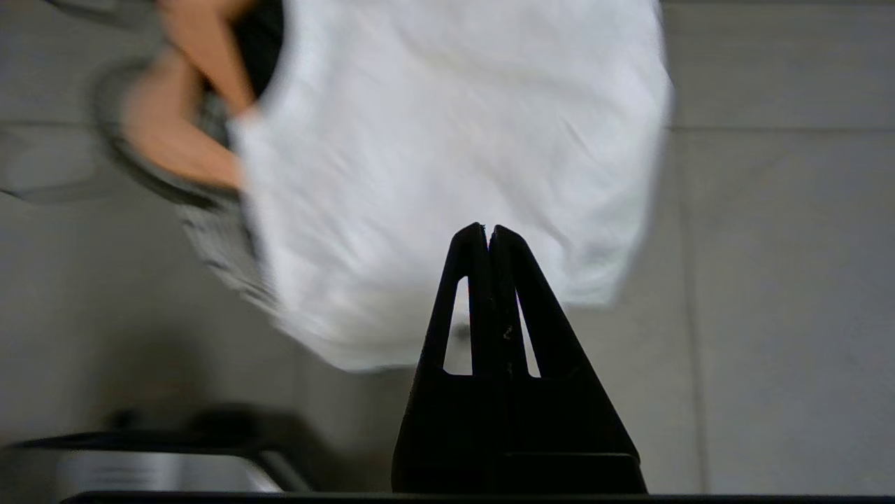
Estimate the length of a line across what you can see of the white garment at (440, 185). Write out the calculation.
True size ≈ 30.8 cm
Opposite edges: (247, 185), (651, 185)
Size in the image = 651 − 247 = 404 px
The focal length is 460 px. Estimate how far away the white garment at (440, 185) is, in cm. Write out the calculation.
Depth = focal length × true size / size in the image = 460 × 30.8 / 404 = 35.1 cm
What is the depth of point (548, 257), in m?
0.357
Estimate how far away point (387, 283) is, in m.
0.356
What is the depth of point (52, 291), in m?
0.711
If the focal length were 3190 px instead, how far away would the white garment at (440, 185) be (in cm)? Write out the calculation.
Depth = focal length × true size / size in the image = 3190 × 30.8 / 404 = 243.2 cm
